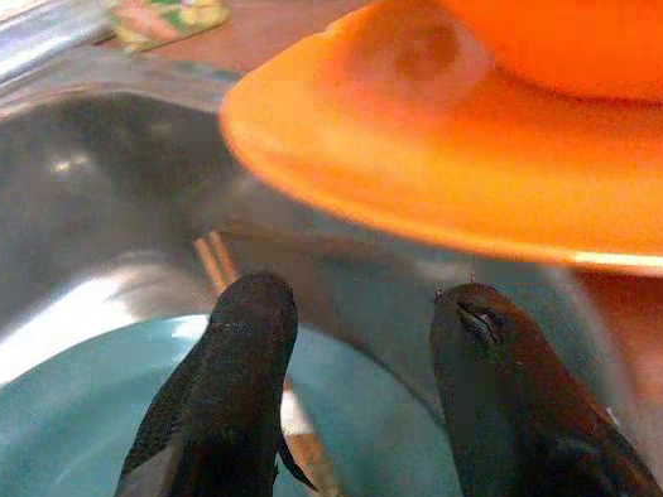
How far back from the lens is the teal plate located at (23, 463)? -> 21.7 centimetres
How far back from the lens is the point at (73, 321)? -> 33.4 centimetres
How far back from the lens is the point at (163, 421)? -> 6.3 centimetres
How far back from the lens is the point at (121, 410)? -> 24.3 centimetres
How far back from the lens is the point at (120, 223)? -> 33.0 centimetres
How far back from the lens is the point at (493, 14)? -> 12.3 centimetres
